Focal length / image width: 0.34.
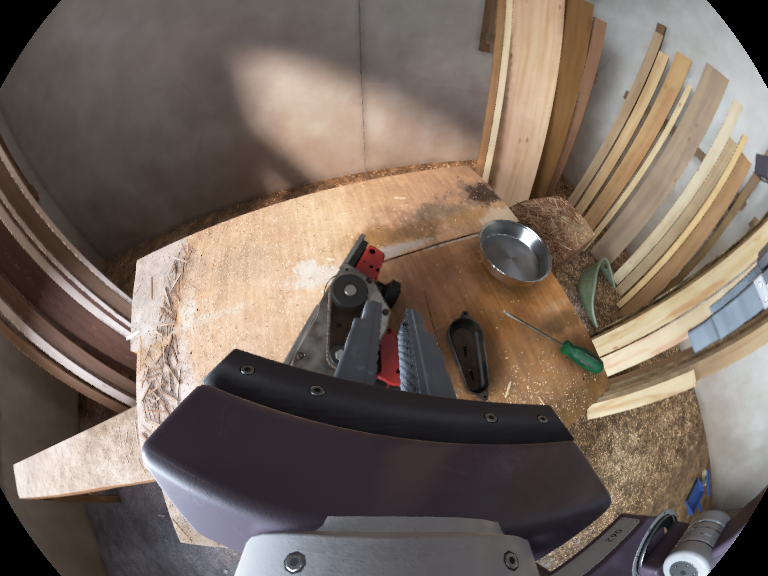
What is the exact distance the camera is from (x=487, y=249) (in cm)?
46.0

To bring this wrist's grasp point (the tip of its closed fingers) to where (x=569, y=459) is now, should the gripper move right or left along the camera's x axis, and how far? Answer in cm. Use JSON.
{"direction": "right", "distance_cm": 4.6}

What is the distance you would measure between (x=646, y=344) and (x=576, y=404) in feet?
3.564

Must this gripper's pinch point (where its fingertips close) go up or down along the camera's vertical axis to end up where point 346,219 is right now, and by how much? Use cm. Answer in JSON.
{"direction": "up", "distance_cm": 16.2}

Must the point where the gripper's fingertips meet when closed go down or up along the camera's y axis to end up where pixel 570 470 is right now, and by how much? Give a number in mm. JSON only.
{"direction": "down", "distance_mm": 25}

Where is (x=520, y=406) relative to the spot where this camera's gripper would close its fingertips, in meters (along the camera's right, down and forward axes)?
(0.041, 0.016, -0.111)

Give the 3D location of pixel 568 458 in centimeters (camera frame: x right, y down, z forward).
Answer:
(5.1, 4.7, 4.8)

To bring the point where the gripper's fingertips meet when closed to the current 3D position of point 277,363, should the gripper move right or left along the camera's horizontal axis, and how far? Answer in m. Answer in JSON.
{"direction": "left", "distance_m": 0.036}

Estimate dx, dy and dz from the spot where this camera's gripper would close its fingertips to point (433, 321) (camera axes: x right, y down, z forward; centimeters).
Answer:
(7.3, 2.9, 21.5)

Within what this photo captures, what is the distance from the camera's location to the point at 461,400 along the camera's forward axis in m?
0.073

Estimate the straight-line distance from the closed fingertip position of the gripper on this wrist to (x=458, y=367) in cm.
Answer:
20.8

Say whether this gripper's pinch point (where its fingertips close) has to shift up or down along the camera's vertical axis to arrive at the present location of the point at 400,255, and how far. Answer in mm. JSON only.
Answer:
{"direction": "up", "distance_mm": 82}

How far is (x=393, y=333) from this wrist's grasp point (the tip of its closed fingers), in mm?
153

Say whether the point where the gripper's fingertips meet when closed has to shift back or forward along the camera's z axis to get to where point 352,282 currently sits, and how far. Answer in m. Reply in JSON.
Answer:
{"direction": "forward", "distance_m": 0.110}

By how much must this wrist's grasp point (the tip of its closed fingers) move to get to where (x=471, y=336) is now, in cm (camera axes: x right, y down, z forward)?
(13.1, 5.2, 19.8)

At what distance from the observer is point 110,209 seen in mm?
1171

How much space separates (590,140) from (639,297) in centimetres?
145.7

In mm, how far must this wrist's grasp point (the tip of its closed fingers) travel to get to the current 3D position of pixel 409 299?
238

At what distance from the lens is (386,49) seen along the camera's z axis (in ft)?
3.627

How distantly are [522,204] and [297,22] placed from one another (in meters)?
1.485
